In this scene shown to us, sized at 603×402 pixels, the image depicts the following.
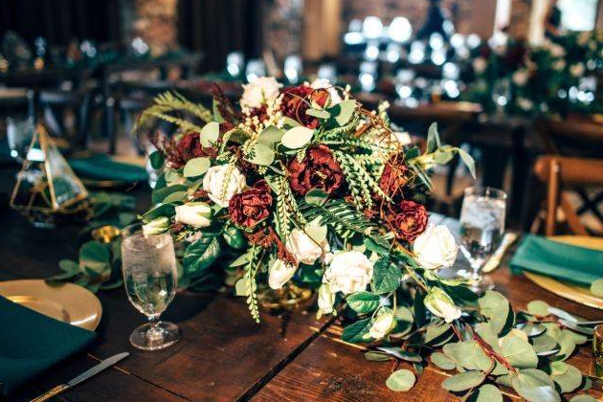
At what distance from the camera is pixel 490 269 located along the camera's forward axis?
110cm

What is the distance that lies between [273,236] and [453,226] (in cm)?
68

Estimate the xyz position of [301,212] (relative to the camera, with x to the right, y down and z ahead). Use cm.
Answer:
(0, 2, 82)

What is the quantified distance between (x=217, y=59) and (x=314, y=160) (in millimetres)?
8007

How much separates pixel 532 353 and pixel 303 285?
400 mm

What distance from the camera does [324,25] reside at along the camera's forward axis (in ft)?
29.4

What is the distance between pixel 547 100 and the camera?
2994 millimetres

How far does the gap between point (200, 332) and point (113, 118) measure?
2252 millimetres

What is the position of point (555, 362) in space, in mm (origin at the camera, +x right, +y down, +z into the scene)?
(375, 238, 772)

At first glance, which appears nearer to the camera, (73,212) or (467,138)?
(73,212)

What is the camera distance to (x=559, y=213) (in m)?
3.08

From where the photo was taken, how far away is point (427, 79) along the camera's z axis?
6.28 metres

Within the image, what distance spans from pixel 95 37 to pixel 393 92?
4766mm

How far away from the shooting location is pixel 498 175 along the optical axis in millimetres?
3250

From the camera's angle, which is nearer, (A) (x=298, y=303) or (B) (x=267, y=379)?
(B) (x=267, y=379)

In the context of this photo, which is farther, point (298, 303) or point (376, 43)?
point (376, 43)

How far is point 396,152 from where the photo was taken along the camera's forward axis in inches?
32.6

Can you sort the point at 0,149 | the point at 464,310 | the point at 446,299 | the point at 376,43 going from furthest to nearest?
the point at 376,43 > the point at 0,149 > the point at 464,310 > the point at 446,299

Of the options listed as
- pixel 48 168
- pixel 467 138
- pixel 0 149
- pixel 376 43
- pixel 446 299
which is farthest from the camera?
pixel 376 43

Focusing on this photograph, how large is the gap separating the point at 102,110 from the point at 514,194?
4.38 metres

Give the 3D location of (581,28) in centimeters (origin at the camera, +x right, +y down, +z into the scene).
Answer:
(381, -235, 715)

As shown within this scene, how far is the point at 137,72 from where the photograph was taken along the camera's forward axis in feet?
23.7

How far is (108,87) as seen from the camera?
5067mm
